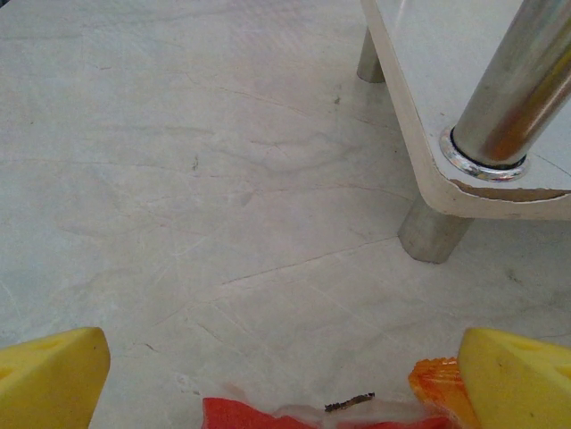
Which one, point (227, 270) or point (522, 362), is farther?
point (227, 270)

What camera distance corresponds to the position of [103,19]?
324mm

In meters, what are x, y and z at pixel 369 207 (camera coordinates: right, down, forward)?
(0.050, -0.004, 0.194)

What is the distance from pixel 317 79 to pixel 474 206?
0.185 meters

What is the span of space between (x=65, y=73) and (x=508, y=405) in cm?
32.5

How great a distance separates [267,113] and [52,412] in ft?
0.679

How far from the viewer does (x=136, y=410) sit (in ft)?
0.429

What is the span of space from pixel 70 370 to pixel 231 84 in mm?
229

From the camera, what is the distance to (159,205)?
0.628 feet

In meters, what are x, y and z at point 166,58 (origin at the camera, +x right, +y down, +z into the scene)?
(-0.093, -0.128, 0.284)

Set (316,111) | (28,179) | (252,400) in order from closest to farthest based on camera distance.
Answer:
(252,400) → (28,179) → (316,111)

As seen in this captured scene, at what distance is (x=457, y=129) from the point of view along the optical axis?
0.126m

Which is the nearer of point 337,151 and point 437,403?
point 437,403

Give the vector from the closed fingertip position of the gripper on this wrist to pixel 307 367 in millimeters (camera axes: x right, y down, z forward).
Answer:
(10, 27, 49)

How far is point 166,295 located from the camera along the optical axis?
0.159m

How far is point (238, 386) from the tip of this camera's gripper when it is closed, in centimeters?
5.7

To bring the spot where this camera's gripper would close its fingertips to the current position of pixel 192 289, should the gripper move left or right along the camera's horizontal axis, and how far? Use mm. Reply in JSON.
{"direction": "left", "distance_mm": 41}

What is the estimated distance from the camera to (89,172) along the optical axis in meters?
0.205

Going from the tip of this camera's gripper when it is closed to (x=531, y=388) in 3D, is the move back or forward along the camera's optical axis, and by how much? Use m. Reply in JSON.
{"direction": "back", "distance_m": 0.025}

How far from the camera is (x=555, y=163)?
12.6 cm

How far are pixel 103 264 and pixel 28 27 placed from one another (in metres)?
0.276

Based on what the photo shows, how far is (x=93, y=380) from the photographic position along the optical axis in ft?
0.286

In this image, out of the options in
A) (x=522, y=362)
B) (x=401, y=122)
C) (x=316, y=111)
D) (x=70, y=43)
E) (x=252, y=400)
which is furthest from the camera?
(x=70, y=43)

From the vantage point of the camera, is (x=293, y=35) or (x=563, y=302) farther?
(x=293, y=35)

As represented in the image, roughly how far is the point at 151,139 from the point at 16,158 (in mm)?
79

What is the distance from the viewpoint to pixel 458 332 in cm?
15.3

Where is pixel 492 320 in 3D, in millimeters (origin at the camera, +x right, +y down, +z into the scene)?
(96, 47, 156)
